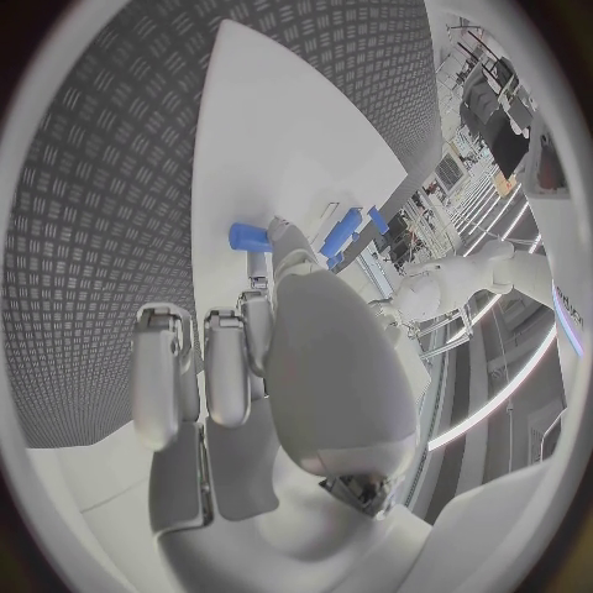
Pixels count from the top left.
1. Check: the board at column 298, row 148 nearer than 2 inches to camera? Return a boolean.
false
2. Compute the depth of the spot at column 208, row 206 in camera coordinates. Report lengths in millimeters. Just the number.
83
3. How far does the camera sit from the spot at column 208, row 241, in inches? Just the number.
4.0
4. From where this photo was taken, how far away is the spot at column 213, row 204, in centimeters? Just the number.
8.4
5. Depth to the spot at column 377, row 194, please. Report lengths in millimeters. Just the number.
241
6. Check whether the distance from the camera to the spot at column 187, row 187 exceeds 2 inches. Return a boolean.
true
